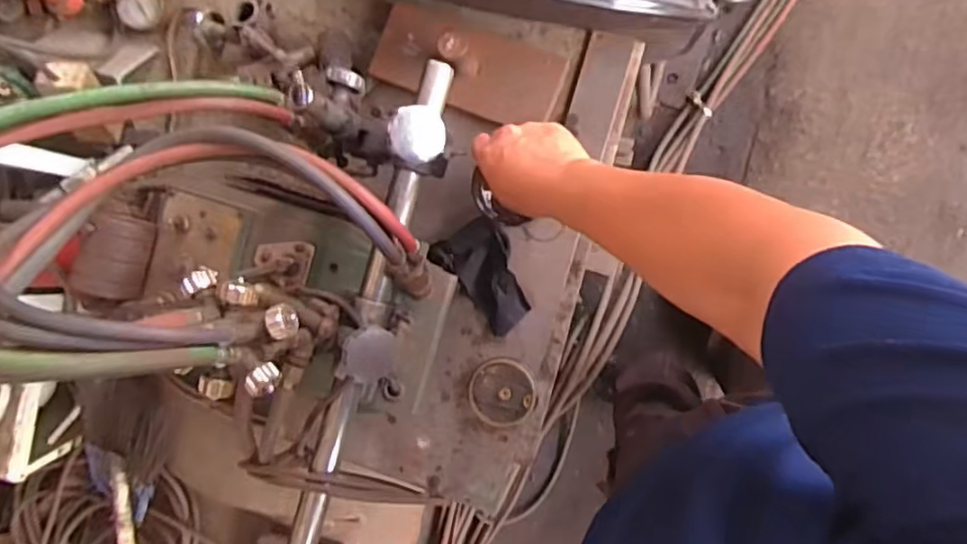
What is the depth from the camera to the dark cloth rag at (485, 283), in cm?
77.9
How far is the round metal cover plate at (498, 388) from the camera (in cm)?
78.7
